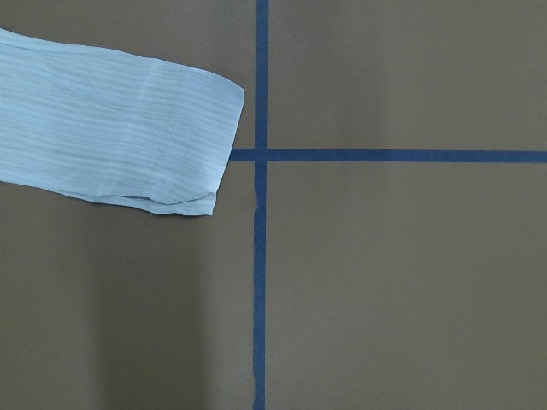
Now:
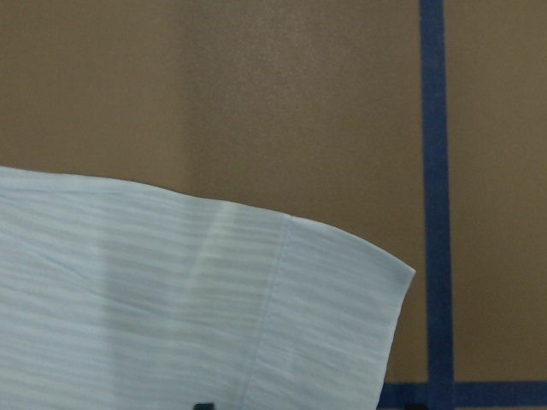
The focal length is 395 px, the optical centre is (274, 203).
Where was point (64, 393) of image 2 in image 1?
[80, 148]
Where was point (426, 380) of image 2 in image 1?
[253, 147]
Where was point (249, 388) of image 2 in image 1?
[168, 147]
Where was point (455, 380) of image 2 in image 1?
[267, 148]
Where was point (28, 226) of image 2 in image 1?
[60, 70]
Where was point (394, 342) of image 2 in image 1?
[238, 127]
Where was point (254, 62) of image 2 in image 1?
out of view
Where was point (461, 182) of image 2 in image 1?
[273, 52]
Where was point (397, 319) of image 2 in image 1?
[239, 117]
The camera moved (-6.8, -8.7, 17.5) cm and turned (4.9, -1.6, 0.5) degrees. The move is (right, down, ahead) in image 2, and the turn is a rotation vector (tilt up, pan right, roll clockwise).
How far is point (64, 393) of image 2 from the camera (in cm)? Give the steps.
In image 1: (80, 148)
Lens distortion: small
Corrected for the turn = (80, 148) rotated by (-4.9, 1.6, -0.5) degrees = (95, 184)
Disparity in y = 184 − 393 = -209 px
Pixels from centre = 184 − 203 = -19 px
Depth = (focal length × move down − pixels from centre × move ahead) ÷ disparity = (395 × (-8.7) − (-19) × 17.5) ÷ (-209) = (-3436.5 − (-332.5)) ÷ (-209) = -3104 ÷ (-209) = 14.9 cm
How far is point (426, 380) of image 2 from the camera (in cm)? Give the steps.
In image 1: (253, 147)
Lens distortion: small
Corrected for the turn = (253, 147) rotated by (-4.9, 1.6, -0.5) degrees = (264, 181)
Disparity in y = 181 − 380 = -199 px
Pixels from centre = 181 − 203 = -22 px
Depth = (focal length × move down − pixels from centre × move ahead) ÷ disparity = (395 × (-8.7) − (-22) × 17.5) ÷ (-199) = (-3436.5 − (-385)) ÷ (-199) = -3051.5 ÷ (-199) = 15.3 cm
